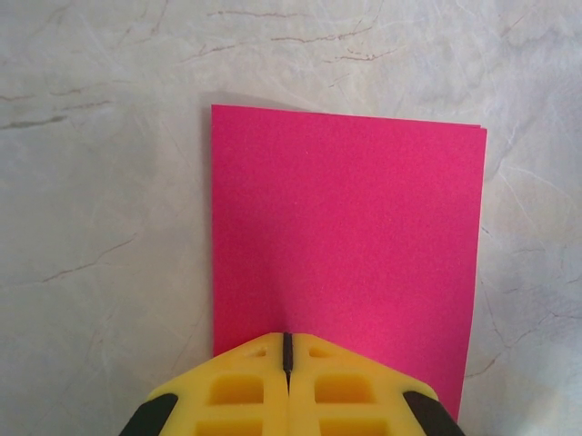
the surface at <15, 197> distance from viewpoint: 0.061 m
distance from camera to the surface at <413, 367>: 0.121 m
the surface at <370, 358> distance to camera: 0.110 m
camera-to-surface at <244, 360> distance: 0.075 m
